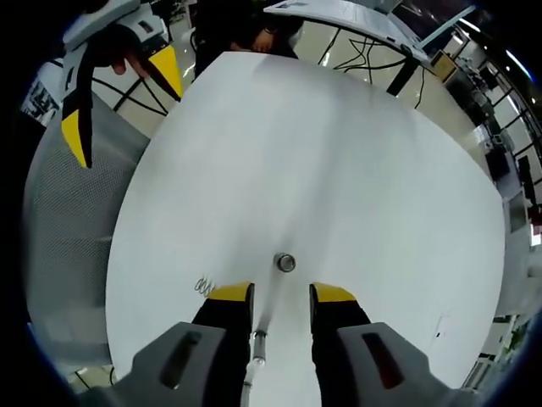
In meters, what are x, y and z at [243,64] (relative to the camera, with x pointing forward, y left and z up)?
(0.274, 0.070, 0.291)

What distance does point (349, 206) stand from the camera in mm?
214

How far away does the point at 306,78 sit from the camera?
0.891 feet

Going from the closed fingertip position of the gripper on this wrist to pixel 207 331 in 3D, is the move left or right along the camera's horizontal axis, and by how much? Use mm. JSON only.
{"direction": "left", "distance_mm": 31}

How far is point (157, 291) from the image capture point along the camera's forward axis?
0.17 metres

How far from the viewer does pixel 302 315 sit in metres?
0.18

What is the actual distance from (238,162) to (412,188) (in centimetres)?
27.1

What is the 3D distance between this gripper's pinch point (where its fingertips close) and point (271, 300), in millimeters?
69

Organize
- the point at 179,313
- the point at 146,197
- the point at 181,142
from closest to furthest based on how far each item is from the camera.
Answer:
the point at 179,313
the point at 146,197
the point at 181,142

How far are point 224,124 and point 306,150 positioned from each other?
12.2cm

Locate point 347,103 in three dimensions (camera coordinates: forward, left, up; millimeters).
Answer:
(262, -123, 183)

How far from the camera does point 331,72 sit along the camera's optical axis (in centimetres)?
28.6

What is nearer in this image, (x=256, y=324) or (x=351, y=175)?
(x=256, y=324)

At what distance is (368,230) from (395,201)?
0.07 meters

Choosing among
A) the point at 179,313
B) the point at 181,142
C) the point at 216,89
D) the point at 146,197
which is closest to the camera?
the point at 179,313

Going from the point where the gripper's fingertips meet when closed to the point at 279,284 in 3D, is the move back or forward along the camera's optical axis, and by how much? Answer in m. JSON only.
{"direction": "forward", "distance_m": 0.060}

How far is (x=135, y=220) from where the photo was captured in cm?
18.6

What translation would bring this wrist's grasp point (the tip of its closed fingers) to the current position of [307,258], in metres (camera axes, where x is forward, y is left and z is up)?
(0.069, -0.030, 0.005)

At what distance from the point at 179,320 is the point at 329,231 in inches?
8.49

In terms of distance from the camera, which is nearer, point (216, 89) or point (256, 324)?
point (256, 324)

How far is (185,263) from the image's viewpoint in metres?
0.18

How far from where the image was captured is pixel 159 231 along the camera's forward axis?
0.19 m

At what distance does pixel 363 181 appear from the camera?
0.23 m

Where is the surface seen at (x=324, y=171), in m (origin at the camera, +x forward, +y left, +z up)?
(0.223, -0.060, 0.046)

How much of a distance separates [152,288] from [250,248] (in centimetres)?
14.0

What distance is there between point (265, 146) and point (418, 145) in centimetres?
30.2
